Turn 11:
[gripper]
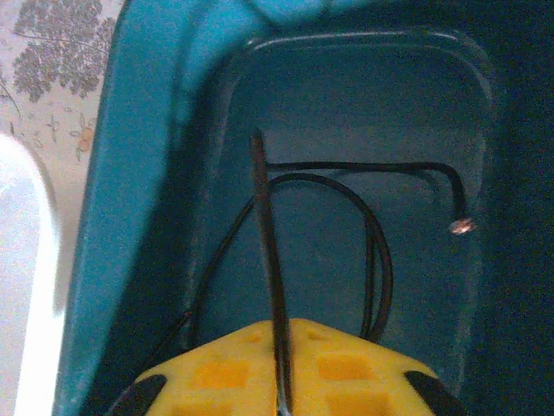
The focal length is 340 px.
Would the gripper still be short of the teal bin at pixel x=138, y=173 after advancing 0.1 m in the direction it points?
no
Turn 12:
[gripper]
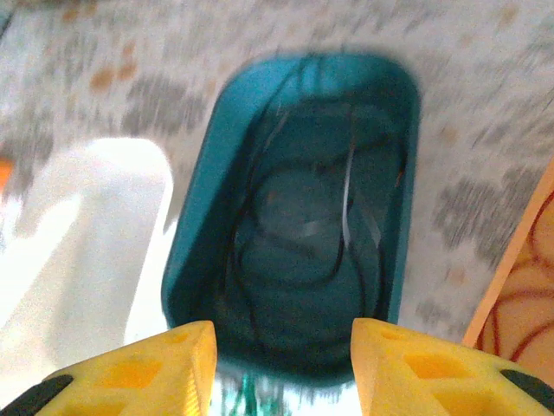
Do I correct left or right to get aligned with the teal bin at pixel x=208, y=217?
left
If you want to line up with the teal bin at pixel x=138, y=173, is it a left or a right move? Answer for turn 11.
left
